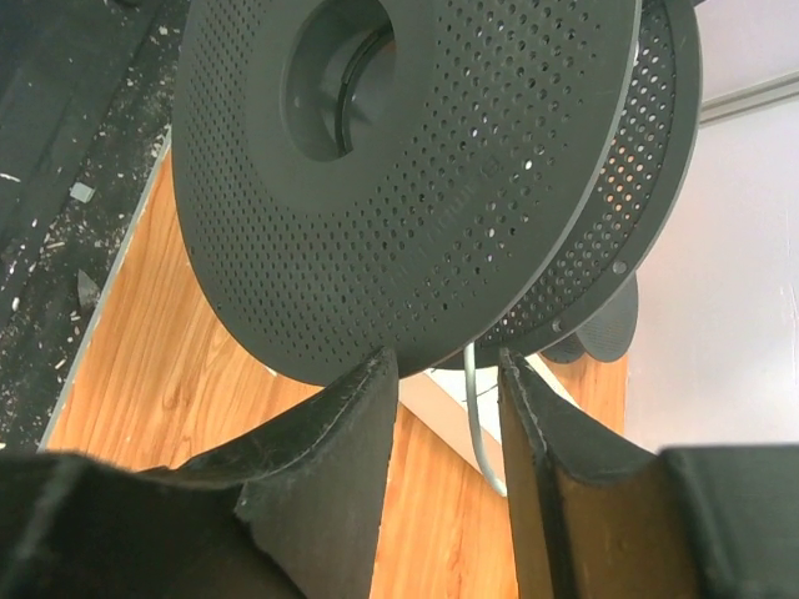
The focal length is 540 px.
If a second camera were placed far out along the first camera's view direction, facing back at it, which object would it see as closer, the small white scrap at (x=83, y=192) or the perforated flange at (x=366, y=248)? the small white scrap
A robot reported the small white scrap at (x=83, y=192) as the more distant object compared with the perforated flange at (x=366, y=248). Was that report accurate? yes
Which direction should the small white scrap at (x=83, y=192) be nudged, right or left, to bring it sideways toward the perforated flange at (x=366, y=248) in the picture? right
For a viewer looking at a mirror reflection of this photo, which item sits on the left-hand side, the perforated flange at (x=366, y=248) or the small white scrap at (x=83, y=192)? the perforated flange
